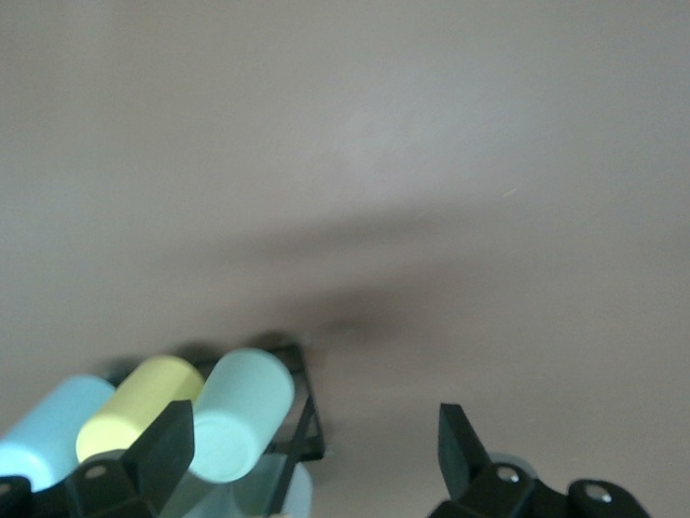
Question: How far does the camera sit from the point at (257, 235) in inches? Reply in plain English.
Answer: The distance between the camera and the point at (257, 235) comes out to 16.3in.

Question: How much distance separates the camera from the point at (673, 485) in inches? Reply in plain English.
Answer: The range from the camera to the point at (673, 485) is 17.1in.

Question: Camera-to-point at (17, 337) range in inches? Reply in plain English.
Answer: The range from the camera to the point at (17, 337) is 17.9in.

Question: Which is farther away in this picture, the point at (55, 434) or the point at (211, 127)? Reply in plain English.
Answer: As for the point at (55, 434) and the point at (211, 127), the farther away is the point at (211, 127).

